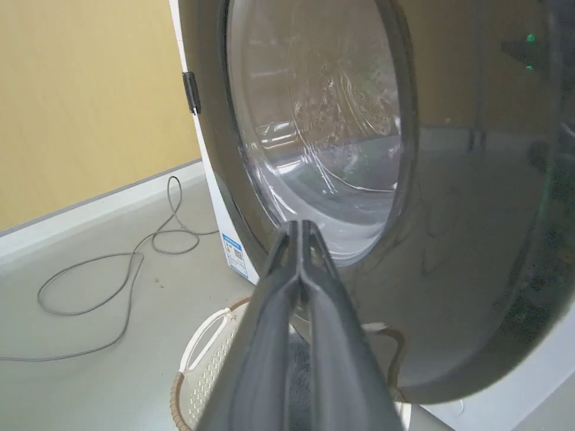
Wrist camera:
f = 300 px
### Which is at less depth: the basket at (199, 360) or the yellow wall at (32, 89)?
The basket

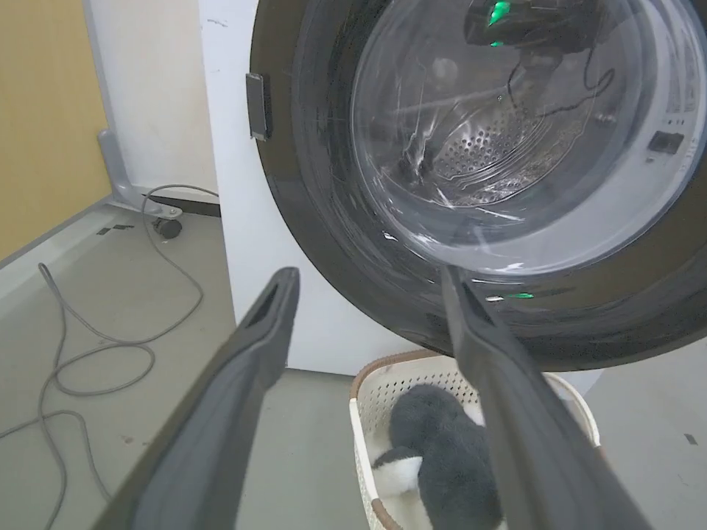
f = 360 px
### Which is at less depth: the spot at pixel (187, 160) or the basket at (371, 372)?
The basket at (371, 372)

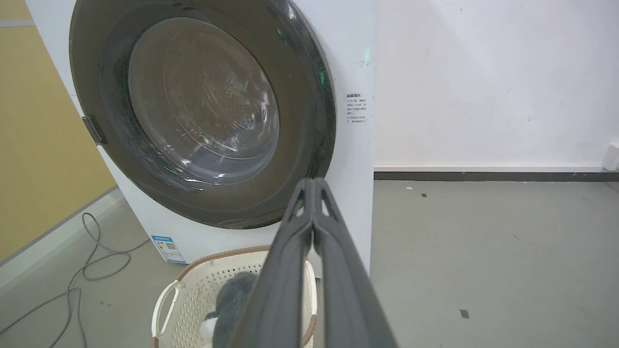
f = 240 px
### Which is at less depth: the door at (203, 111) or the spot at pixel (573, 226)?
The door at (203, 111)

